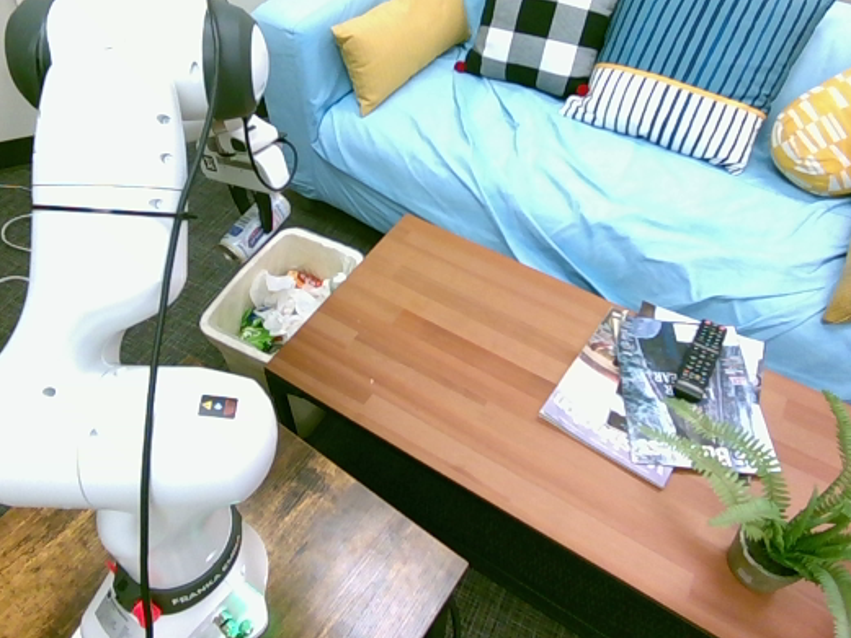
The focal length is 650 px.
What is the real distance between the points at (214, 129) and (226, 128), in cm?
1.7
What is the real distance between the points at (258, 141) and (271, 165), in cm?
4.5
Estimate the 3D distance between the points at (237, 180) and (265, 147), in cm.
10.1
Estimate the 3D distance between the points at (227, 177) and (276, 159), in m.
0.127
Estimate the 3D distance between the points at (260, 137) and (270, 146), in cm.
2.7
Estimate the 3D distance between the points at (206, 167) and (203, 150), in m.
0.034
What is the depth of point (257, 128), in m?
1.064
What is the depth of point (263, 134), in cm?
105.3
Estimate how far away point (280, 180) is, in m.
1.078
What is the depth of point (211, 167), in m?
1.163
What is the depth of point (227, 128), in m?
0.971
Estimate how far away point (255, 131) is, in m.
1.057
